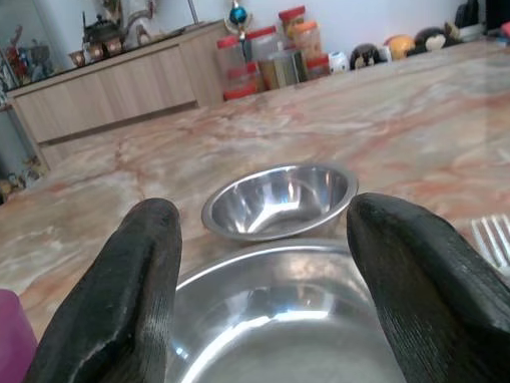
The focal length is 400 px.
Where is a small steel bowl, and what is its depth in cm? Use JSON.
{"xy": [281, 199], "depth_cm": 36.1}
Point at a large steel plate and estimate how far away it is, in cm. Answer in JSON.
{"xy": [304, 336], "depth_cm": 23.7}
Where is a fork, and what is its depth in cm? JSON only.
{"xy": [503, 245], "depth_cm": 26.1}
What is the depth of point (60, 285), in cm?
38.5
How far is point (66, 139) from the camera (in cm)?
124.6
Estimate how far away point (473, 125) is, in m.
0.448
